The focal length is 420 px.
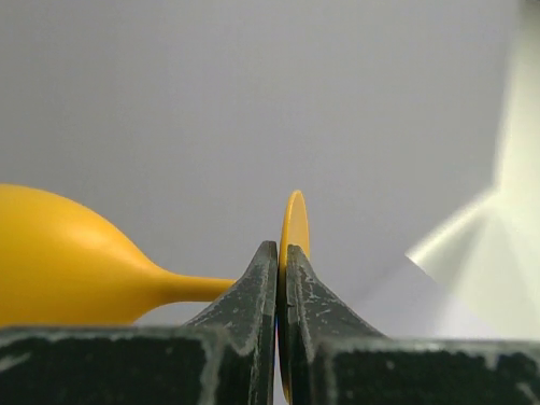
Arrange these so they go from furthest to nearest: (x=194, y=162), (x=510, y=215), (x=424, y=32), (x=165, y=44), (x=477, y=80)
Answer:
(x=510, y=215), (x=477, y=80), (x=424, y=32), (x=194, y=162), (x=165, y=44)

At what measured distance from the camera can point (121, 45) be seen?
37.6cm

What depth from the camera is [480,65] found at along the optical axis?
0.665 meters

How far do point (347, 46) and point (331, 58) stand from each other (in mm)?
27

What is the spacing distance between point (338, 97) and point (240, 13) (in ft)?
0.554

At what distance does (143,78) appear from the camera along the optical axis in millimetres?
397

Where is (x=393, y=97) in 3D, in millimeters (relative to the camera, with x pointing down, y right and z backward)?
(-148, 174, -585)

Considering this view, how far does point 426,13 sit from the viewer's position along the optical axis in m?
0.558

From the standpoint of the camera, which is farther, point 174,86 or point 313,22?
point 313,22

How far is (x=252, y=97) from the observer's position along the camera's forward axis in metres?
0.465

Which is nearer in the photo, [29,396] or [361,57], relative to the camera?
[29,396]

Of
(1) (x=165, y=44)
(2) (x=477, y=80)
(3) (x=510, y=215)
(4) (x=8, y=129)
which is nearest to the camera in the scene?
(4) (x=8, y=129)

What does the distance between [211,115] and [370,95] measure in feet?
0.761

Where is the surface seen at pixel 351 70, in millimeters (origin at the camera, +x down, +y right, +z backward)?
(-166, 103, -526)

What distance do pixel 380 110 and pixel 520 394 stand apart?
58.0cm

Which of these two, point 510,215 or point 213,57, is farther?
point 510,215

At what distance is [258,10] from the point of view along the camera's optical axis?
1.411 ft

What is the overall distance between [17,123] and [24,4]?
93 mm

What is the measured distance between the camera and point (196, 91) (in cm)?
42.9

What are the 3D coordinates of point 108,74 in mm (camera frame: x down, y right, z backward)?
(-114, -145, -380)

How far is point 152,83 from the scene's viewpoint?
40.4 centimetres

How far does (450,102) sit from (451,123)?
38mm

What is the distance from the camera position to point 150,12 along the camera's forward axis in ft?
1.239
